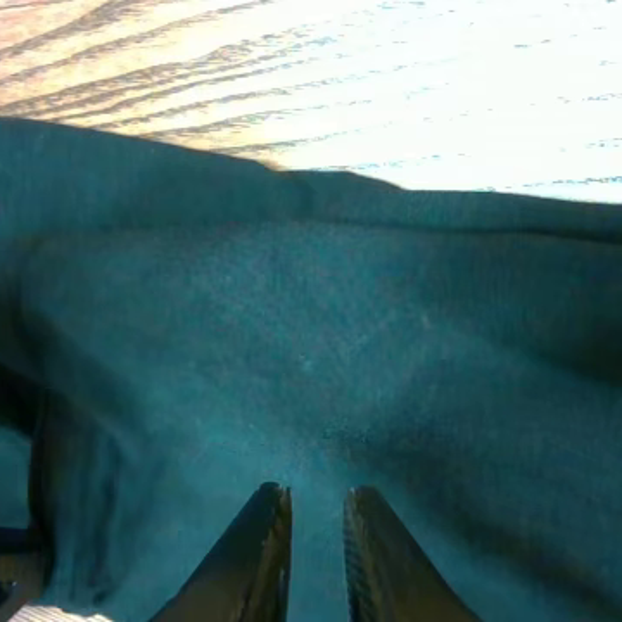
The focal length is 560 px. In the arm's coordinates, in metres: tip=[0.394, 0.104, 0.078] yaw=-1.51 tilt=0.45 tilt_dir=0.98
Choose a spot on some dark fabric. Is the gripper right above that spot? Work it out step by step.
Dark fabric: pixel (244, 325)
Going straight down, the gripper lands at: (404, 396)
Error right in the picture ≈ -0.048 m
Error up in the picture ≈ 0.017 m
Picture right, in the arm's axes = (cos(yaw), sin(yaw)) = (cos(-1.51), sin(-1.51)) = (0.061, -0.998)
Picture up, in the arm's axes = (-sin(yaw), cos(yaw)) = (0.998, 0.061)
Move = error right * picture right + error up * picture up = -0.048 * (0.061, -0.998) + 0.017 * (0.998, 0.061) = (0.014, 0.049) m
New position = tip + move = (0.394, 0.104) + (0.014, 0.049) = (0.408, 0.153) m
Distance to move = sqrt(0.014^2 + 0.049^2) = 0.051 m
Lined up (within 0.02 m)? 0.051 >= 0.02, so no
